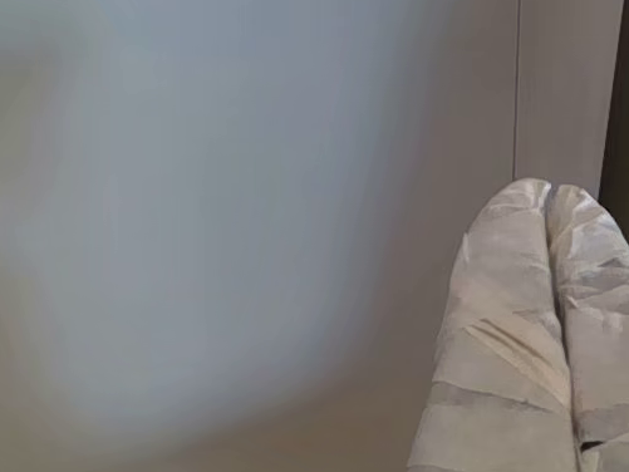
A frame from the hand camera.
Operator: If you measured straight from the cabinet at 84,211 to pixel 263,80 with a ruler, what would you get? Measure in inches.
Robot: 3.3 in
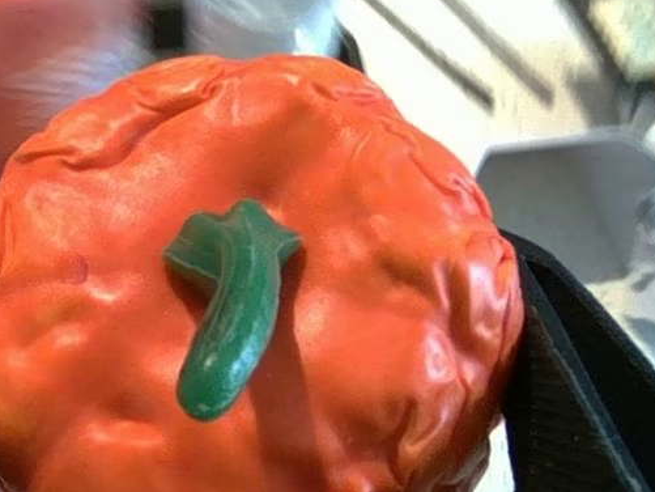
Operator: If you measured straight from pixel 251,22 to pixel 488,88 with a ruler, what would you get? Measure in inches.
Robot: 5.4 in
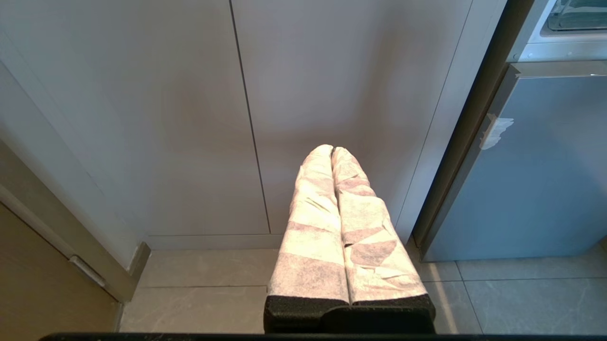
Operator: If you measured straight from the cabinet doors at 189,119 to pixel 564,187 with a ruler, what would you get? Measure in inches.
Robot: 41.0 in
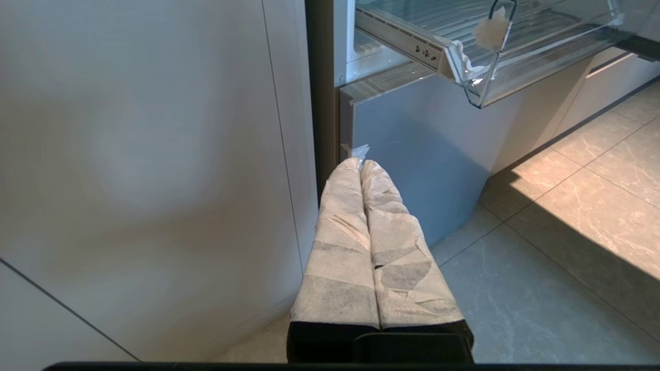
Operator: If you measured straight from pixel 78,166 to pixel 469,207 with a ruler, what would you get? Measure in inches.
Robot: 46.2 in
